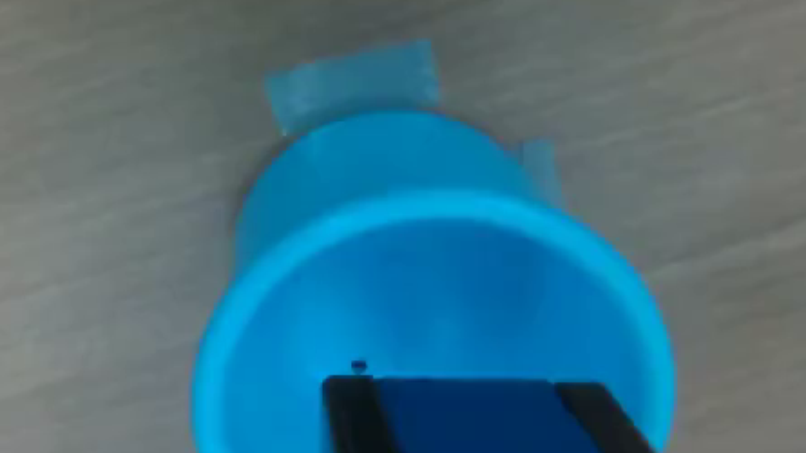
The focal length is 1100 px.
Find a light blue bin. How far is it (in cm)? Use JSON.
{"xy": [401, 249], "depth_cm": 29.6}
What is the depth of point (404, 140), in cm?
26.5
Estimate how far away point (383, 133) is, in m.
0.271
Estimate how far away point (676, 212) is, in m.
0.300
